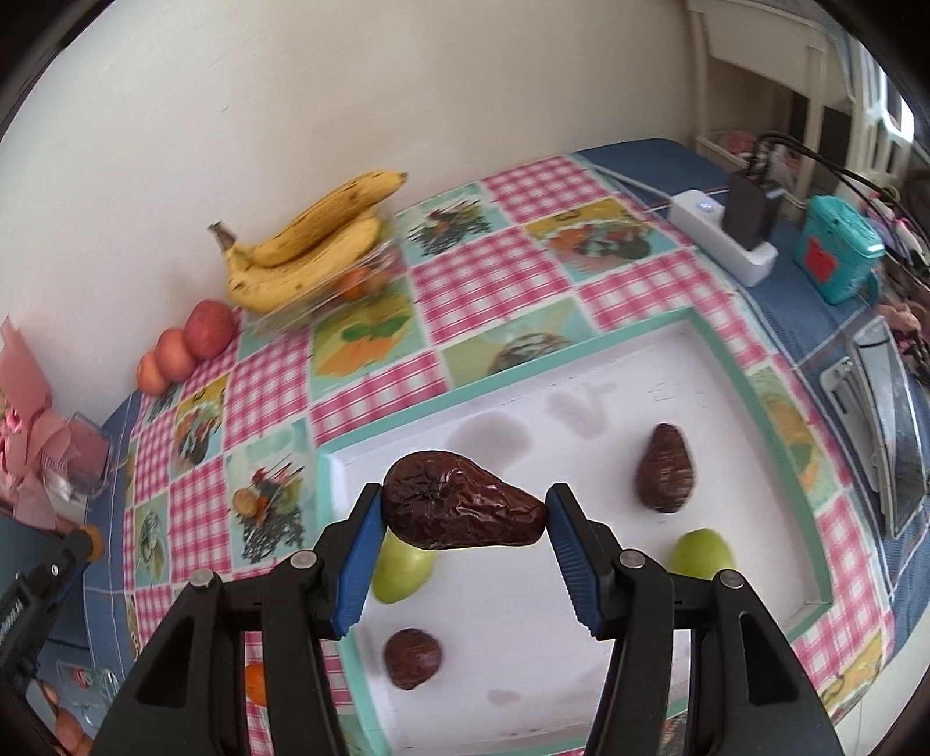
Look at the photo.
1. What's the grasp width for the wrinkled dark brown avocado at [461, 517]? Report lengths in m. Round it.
0.03 meters
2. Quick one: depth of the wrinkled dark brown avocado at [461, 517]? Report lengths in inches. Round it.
4 inches
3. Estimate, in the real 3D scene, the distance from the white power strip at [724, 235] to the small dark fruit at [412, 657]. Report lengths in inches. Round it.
16 inches
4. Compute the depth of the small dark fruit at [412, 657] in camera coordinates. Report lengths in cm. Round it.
16 centimeters
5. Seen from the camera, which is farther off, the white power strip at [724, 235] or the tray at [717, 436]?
the white power strip
